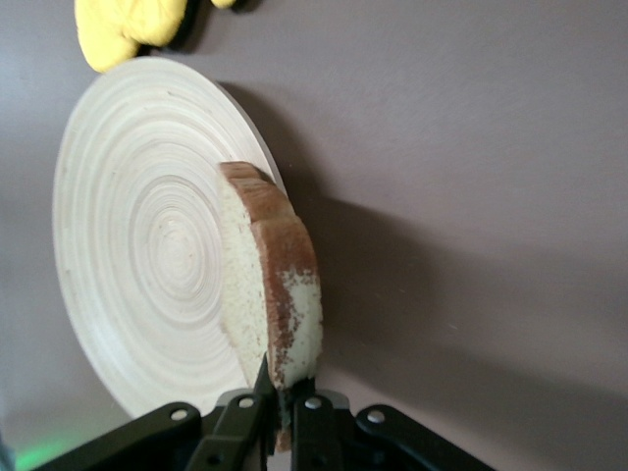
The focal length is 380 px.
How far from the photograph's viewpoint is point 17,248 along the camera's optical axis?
53.5 centimetres

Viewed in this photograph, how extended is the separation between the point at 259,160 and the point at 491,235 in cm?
13.2

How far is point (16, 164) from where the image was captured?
503 mm

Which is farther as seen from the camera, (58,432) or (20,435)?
(20,435)

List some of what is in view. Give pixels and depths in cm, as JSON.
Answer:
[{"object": "bread", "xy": [269, 296], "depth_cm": 11.4}]

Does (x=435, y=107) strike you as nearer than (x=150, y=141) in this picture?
Yes

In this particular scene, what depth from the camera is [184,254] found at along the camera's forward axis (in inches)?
12.02

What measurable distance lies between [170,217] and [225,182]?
15.6 cm

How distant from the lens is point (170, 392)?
0.316 m

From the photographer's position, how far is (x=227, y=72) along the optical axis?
278 mm

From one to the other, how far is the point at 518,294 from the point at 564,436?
0.073 metres

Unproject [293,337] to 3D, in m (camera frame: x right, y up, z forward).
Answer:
(-0.007, -0.031, 0.116)

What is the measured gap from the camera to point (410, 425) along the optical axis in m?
0.106

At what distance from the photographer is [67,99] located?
410mm

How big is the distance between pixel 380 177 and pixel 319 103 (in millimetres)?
63

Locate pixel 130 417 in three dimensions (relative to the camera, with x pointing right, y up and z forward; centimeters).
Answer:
(-20.9, -20.2, 42.1)

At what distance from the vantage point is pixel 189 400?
0.298m

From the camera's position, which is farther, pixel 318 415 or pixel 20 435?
pixel 20 435
